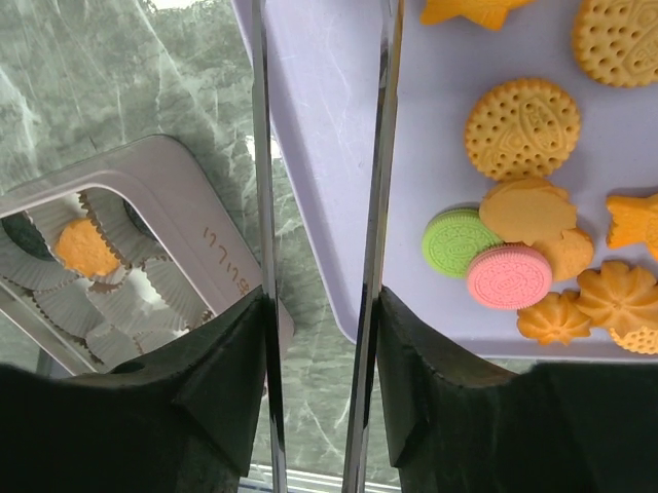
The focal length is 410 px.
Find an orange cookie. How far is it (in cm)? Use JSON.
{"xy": [521, 134], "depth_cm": 17.5}
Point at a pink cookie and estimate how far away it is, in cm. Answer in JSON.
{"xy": [510, 276], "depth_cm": 21.7}
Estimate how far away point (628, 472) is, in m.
0.028
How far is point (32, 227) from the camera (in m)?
0.283
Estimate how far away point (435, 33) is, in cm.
16.9
